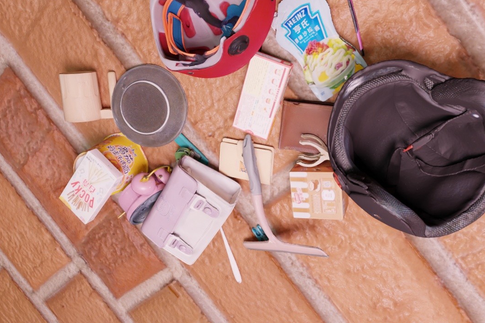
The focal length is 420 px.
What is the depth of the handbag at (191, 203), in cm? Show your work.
Edges: (215, 170), (169, 253)
Physical size ≈ 19.8 cm
Apparent size = √((215 - 169)² + (253 - 170)²) = 95 px
Depth = focal length · physical size / apparent size = 420 · 19.8 / 95 = 87.5 cm
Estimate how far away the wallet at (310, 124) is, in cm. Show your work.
Edges: (307, 101), (302, 152)
Physical size ≈ 9.7 cm
Apparent size = √((307 - 302)² + (152 - 101)²) = 51 px
Depth = focal length · physical size / apparent size = 420 · 9.7 / 51 = 79.9 cm
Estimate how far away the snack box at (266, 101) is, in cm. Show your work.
Edges: (273, 57), (250, 134)
Physical size ≈ 15.3 cm
Apparent size = √((273 - 250)² + (134 - 57)²) = 80 px
Depth = focal length · physical size / apparent size = 420 · 15.3 / 80 = 80.3 cm
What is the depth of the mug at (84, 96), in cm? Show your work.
Edges: (59, 80), (117, 80)
Physical size ≈ 12.8 cm
Apparent size = 117 - 59 = 58 px
Depth = focal length · physical size / apparent size = 420 · 12.8 / 58 = 92.7 cm
